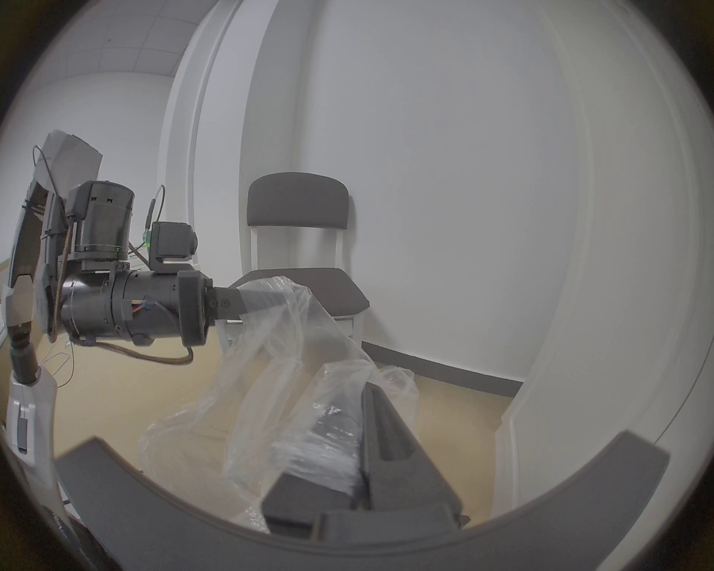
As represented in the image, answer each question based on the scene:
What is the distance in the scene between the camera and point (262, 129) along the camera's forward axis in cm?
62.4

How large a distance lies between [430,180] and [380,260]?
1.143 feet

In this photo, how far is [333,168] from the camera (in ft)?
2.395

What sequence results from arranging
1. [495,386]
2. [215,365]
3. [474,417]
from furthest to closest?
[215,365], [495,386], [474,417]

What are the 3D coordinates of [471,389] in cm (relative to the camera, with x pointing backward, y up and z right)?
(-69.0, -44.2, 50.5)

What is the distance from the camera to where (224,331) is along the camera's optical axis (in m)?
0.391

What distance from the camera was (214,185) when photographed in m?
0.719

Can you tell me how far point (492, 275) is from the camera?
0.567 m

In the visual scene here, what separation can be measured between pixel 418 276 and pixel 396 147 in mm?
486

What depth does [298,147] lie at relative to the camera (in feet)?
2.546

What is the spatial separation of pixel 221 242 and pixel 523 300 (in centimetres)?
126.9

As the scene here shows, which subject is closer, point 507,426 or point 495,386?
point 507,426

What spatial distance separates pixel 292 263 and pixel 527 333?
1.091 m

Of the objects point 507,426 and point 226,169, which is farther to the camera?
point 226,169

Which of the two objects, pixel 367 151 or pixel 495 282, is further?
pixel 367 151

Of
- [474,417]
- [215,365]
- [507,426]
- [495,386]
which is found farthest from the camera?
[215,365]

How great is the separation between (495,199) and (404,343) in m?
0.650

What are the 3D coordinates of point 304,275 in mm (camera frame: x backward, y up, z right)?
(-625, 40, -170)

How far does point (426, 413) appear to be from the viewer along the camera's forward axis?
59.8 centimetres

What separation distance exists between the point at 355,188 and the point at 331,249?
0.922ft

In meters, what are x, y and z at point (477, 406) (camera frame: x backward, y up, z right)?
(-0.603, -0.475, 0.487)

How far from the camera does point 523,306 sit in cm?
53.3
